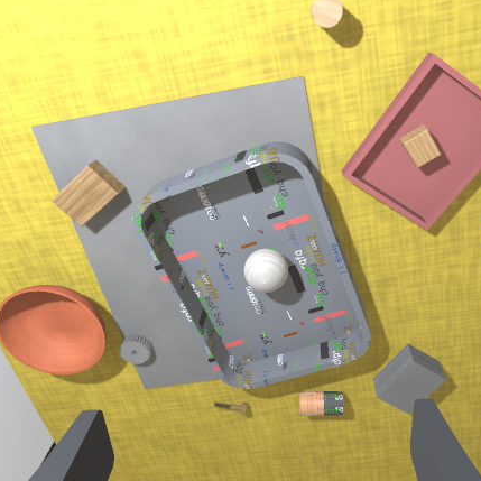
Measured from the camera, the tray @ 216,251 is 45.2 cm away.
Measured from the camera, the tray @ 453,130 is 40.3 cm away.
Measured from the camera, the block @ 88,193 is 40.9 cm away.
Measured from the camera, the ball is 41.5 cm away.
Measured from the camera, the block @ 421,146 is 39.0 cm away.
